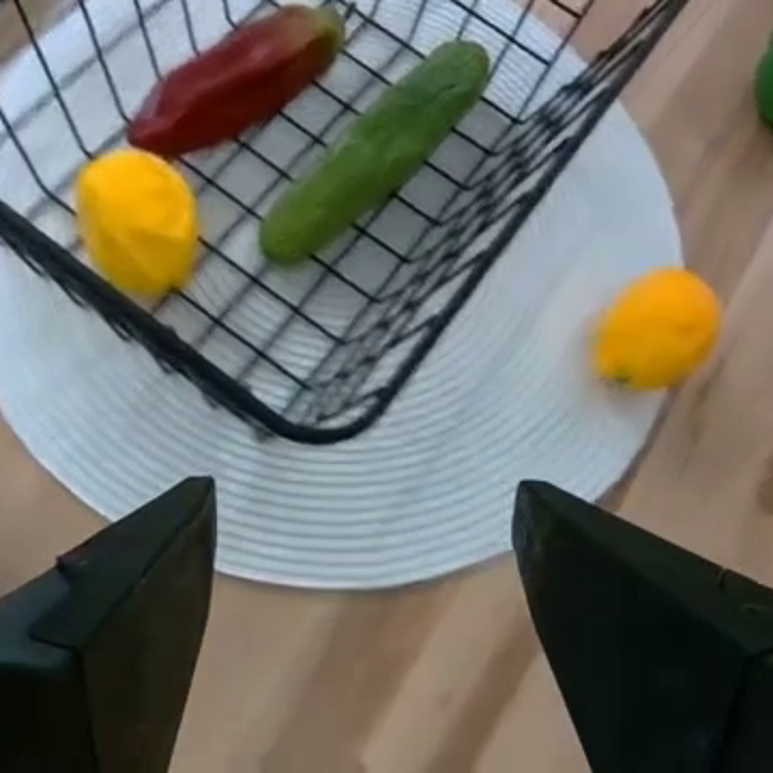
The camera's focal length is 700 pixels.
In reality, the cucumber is 3.7 centimeters wide.
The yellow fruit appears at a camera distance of 29.2 centimeters.
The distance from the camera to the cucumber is 32.7 centimeters.
